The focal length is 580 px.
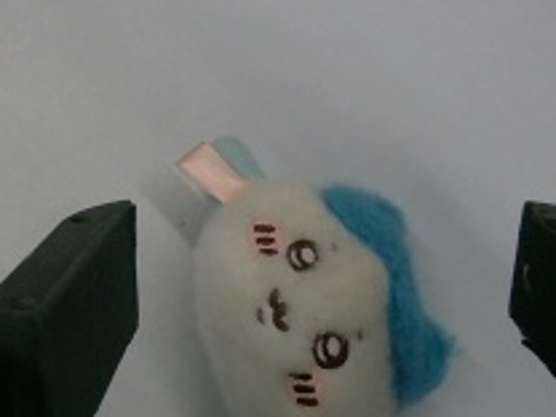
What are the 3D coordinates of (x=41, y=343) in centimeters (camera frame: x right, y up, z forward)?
(-2.7, -1.5, 6.5)

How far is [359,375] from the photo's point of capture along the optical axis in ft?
0.402

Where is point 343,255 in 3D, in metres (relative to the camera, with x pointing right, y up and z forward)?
(0.014, -0.010, 0.128)

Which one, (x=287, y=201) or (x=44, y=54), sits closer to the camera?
(x=287, y=201)

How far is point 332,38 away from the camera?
0.187 meters

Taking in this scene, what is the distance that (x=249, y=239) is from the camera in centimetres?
13.0

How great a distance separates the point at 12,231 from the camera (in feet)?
0.510

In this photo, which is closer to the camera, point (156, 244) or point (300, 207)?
point (300, 207)

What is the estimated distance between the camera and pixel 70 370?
71 millimetres

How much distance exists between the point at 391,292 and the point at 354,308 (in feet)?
0.034

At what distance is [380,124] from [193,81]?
0.059 meters

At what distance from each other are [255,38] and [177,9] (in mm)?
26

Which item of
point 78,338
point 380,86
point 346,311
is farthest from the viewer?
point 380,86

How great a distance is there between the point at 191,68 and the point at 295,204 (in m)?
0.067

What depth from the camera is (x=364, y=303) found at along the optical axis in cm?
12.4

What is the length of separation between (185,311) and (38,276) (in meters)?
0.086

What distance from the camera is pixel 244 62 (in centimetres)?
18.0

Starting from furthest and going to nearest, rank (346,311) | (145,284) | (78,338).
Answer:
1. (145,284)
2. (346,311)
3. (78,338)

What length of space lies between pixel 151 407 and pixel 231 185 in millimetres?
60

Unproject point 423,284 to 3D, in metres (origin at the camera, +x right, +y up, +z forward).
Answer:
(0.041, -0.022, 0.166)

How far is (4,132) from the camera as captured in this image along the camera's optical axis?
0.163 m

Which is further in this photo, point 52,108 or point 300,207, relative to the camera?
point 52,108

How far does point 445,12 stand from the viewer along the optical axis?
19.6 centimetres
